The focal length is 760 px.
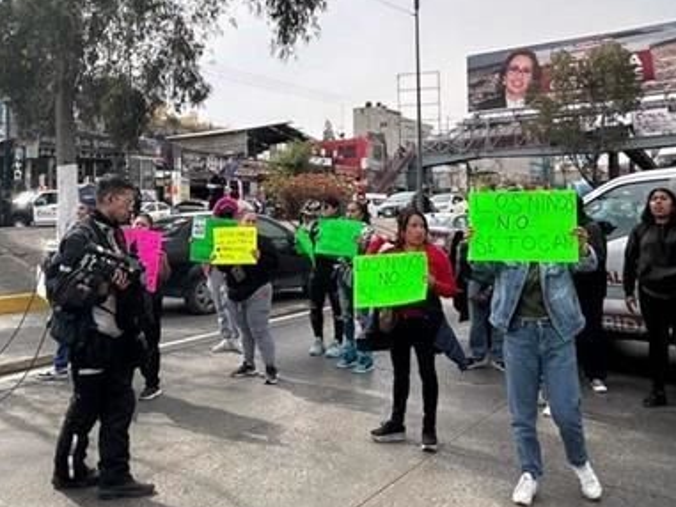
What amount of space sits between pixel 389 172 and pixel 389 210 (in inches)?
743

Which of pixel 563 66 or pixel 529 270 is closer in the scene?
pixel 529 270

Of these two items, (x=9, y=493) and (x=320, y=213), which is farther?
(x=320, y=213)

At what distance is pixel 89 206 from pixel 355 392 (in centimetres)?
315

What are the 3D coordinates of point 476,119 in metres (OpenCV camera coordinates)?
(9.15, -9.15, 51.70)

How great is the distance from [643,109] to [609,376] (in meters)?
36.3

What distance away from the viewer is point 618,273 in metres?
7.21

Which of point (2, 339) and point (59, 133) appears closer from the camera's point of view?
point (2, 339)

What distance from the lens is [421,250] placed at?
207 inches

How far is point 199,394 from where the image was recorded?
662 cm

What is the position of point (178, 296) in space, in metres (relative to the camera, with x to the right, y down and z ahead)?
(-2.52, 0.66, 11.79)

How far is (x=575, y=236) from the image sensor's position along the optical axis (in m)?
4.26

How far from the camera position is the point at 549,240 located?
4.26 m

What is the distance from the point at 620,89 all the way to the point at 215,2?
26751mm

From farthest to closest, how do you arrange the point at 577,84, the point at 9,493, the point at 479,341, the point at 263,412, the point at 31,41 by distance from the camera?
the point at 577,84, the point at 31,41, the point at 479,341, the point at 263,412, the point at 9,493

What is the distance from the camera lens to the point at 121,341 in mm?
4225

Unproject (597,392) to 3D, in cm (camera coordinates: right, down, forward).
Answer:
(216, 115, 681)

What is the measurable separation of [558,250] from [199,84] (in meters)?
11.5

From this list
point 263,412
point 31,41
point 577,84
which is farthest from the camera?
point 577,84

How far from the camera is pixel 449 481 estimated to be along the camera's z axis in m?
4.64

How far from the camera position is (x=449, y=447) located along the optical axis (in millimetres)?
5269

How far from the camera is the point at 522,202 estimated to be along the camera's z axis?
14.3 ft

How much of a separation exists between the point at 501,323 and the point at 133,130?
11.9m
